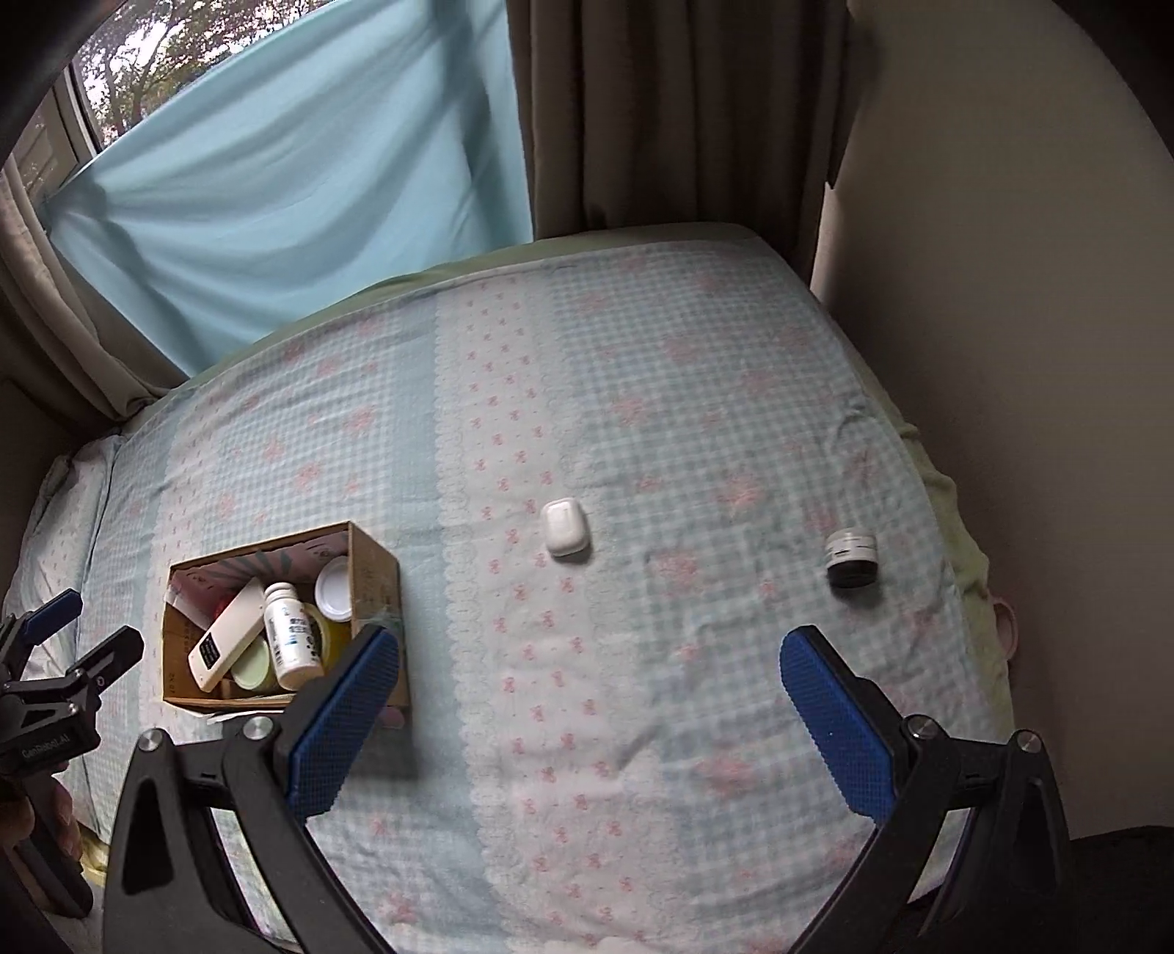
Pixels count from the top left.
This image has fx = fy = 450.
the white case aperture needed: 4 centimeters
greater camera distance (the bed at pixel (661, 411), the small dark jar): the bed
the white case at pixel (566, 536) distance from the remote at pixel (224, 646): 41 centimeters
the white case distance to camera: 44 centimeters
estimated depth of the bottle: 34 centimeters
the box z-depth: 39 centimeters
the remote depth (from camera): 36 centimeters
